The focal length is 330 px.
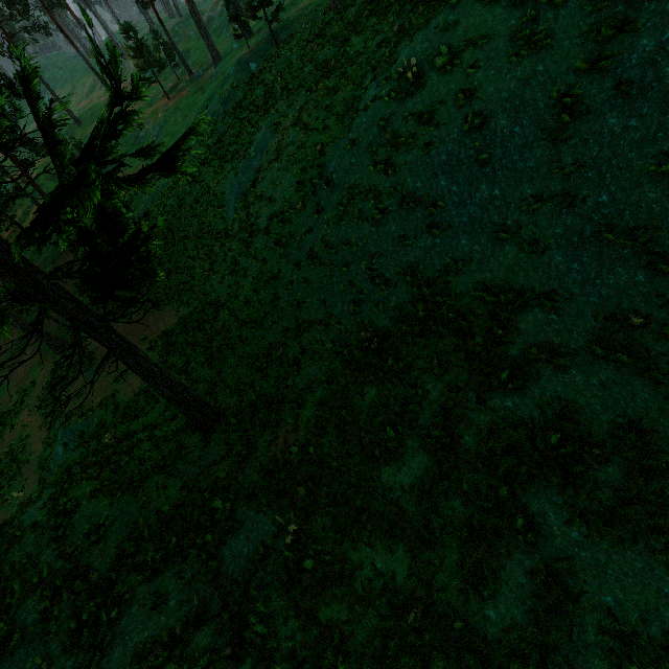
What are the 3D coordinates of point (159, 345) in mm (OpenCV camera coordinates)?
(-11058, 693, 21125)

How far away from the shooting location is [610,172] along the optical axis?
26.6ft

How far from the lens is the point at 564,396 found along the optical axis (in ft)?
24.7

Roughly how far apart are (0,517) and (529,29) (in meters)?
34.7

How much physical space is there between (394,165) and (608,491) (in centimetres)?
1105

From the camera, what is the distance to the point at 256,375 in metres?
14.4

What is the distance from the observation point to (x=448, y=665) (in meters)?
5.39

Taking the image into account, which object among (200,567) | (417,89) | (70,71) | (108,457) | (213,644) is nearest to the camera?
(213,644)

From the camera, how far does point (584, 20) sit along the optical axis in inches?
346

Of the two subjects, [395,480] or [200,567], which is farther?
[200,567]

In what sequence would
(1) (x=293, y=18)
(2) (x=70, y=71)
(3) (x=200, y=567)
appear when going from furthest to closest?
(2) (x=70, y=71), (1) (x=293, y=18), (3) (x=200, y=567)

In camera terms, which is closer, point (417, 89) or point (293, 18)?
point (417, 89)

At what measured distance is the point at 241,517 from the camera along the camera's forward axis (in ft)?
31.4

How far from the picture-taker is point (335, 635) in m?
6.04

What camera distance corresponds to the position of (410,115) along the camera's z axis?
1190cm

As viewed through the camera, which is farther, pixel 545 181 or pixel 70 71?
pixel 70 71

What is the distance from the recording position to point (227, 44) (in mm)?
51812

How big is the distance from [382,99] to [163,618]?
1753cm

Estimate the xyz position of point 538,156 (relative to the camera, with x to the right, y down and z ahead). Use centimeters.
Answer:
(558, -487, 913)

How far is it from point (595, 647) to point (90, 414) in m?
23.5

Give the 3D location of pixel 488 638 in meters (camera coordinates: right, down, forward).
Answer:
(2.54, 5.01, 5.52)

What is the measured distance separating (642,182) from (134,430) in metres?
21.5

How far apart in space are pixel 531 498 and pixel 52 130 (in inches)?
438
